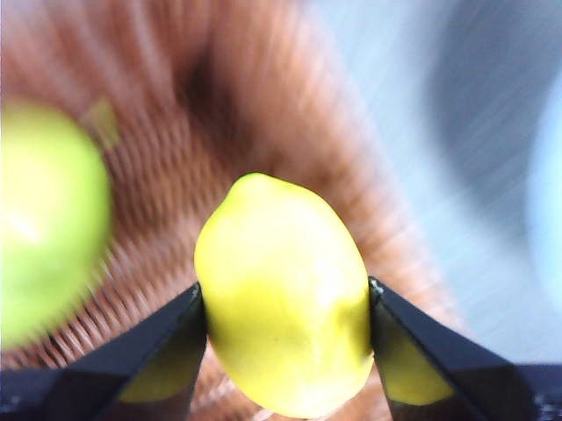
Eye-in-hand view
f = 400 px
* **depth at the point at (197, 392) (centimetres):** 21
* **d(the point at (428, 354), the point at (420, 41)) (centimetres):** 21
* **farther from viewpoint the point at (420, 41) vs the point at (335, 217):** point at (420, 41)
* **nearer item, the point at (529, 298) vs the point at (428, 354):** point at (428, 354)
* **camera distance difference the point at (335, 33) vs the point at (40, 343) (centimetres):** 3
